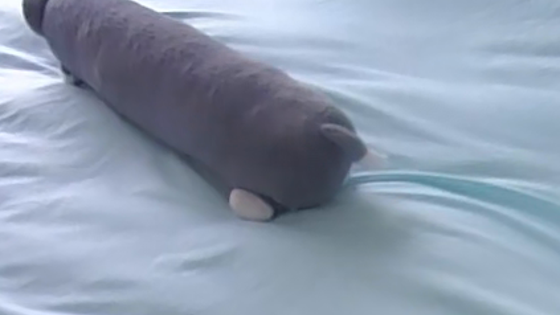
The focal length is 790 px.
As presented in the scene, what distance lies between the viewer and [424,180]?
924 millimetres

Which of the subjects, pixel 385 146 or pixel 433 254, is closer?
pixel 433 254

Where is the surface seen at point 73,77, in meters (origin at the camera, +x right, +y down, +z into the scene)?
(-0.303, -0.118, 1.148)

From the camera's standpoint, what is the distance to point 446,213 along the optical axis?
0.863m

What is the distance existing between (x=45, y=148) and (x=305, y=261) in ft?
1.331

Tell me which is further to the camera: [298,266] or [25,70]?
[25,70]

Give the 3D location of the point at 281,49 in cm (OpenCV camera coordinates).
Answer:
(0.2, -15.8, 116.1)

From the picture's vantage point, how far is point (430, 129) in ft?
3.225

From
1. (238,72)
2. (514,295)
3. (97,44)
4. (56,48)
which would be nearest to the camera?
(514,295)

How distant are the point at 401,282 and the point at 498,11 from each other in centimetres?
54.2

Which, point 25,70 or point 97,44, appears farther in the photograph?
point 25,70

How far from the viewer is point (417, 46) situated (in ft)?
3.746

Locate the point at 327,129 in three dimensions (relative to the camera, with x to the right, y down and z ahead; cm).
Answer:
(5.2, -3.1, 86.7)

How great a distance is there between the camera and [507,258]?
2.623ft

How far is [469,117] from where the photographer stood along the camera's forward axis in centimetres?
99.2

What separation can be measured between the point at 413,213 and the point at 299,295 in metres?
0.167

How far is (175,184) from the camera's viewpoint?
3.094 ft

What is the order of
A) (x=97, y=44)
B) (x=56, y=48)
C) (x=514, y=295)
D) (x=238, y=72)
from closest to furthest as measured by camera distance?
(x=514, y=295) → (x=238, y=72) → (x=97, y=44) → (x=56, y=48)

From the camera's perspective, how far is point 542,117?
97.2cm

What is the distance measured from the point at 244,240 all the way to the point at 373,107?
28.0cm

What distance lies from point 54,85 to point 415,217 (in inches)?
22.73

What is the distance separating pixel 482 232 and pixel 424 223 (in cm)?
6.0

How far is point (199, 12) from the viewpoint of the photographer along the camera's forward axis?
1.245m
